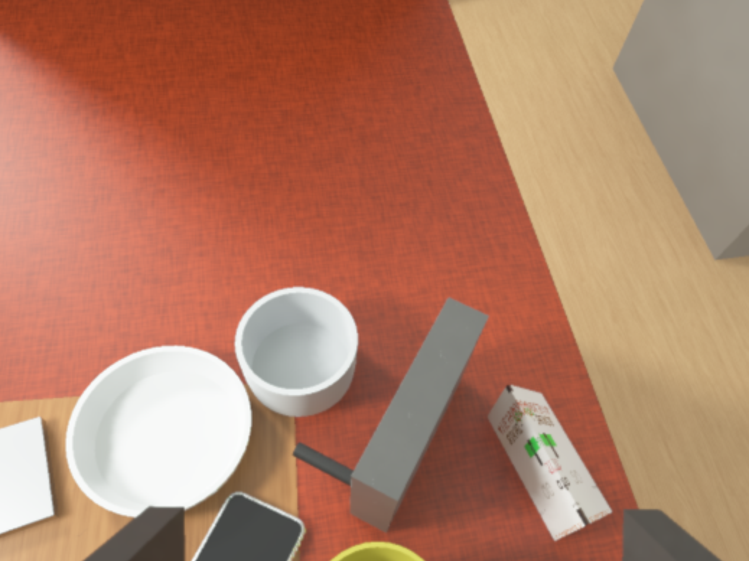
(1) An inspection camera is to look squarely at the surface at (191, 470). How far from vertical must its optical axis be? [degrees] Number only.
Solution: 0
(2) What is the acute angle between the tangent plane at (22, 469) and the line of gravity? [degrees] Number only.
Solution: 90
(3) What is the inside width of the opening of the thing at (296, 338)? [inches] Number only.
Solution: 3.6
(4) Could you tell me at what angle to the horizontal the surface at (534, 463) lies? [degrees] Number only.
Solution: 90
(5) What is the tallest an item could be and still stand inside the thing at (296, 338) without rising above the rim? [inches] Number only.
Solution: 2.1
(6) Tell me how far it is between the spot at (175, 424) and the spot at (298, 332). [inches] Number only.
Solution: 5.3
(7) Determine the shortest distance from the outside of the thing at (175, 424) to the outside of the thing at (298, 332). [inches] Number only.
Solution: 0.2
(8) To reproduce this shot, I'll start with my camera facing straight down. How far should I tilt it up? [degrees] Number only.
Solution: 33
